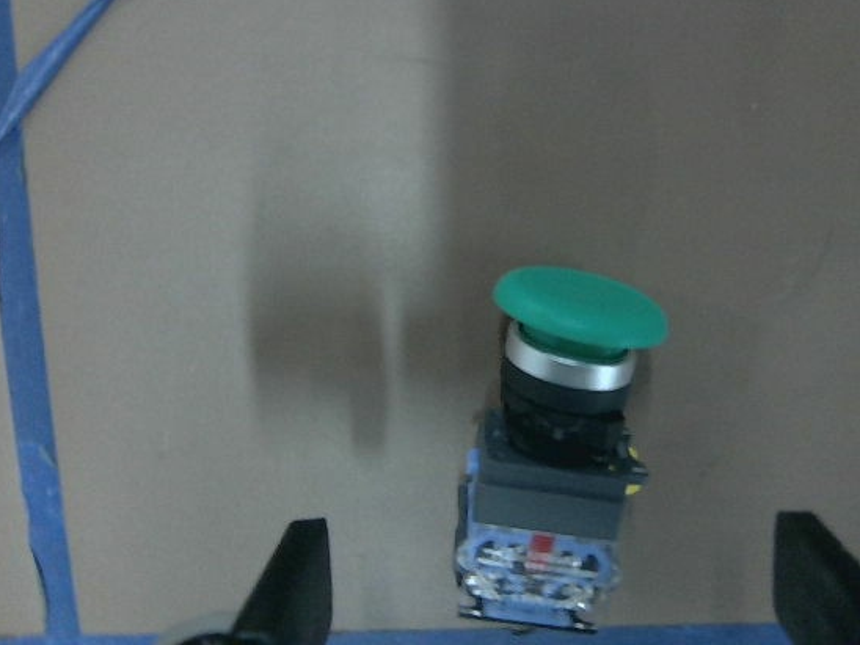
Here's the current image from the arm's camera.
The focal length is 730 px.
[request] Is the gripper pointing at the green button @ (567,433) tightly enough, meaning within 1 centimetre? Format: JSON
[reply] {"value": false}
